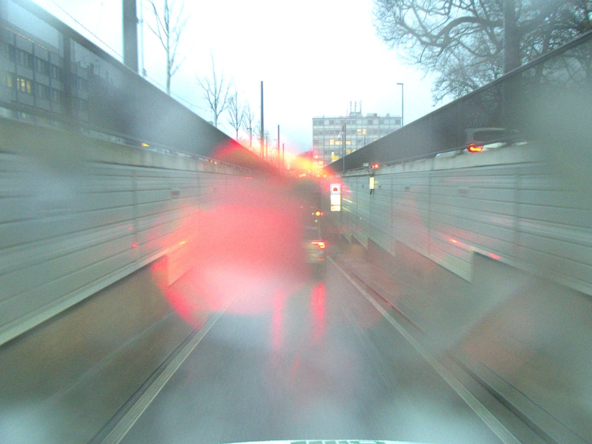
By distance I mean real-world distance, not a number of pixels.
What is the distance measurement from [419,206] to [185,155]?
5727mm

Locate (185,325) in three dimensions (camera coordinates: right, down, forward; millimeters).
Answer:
(-1535, 1378, 8380)

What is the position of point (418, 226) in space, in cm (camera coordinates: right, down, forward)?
(291, 10, 1412)

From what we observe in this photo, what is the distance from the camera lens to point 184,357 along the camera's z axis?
263 inches

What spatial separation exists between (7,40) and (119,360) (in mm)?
3251

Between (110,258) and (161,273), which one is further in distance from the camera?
(161,273)

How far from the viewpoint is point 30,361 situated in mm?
4406

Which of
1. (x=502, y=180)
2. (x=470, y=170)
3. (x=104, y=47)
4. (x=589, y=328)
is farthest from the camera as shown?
(x=470, y=170)

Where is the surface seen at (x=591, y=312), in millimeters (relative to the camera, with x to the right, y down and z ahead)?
(2876, 844, 5794)

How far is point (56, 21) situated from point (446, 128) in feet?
28.1

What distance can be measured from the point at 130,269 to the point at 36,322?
9.54 ft

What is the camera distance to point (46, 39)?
5356 millimetres

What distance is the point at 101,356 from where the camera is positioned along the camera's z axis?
6.01 metres

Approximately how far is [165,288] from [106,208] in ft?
9.30

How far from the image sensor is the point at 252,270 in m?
17.6

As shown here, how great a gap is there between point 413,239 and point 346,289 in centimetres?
2259

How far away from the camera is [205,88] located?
2699 cm

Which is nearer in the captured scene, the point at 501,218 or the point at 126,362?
the point at 126,362

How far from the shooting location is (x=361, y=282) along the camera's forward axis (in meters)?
36.9

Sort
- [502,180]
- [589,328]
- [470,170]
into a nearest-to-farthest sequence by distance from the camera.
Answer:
1. [589,328]
2. [502,180]
3. [470,170]

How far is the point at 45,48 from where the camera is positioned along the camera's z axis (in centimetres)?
529

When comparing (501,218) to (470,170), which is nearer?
(501,218)

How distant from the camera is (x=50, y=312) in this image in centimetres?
472
